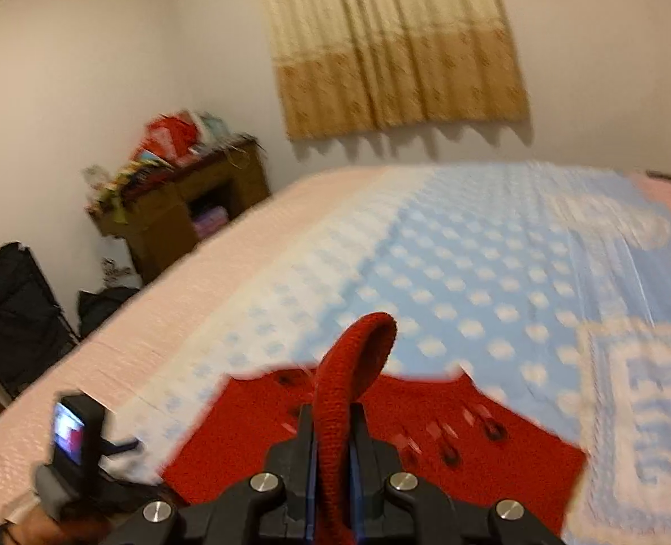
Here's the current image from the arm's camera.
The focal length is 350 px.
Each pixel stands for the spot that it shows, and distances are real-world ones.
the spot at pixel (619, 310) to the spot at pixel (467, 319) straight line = 22.5cm.
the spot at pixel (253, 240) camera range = 88.9cm.
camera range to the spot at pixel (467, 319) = 43.4cm.
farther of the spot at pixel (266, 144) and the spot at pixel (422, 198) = The spot at pixel (266, 144).
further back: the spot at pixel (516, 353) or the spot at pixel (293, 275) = The spot at pixel (293, 275).
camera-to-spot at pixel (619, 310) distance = 35.8cm.
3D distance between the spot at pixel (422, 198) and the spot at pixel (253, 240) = 44.6cm.
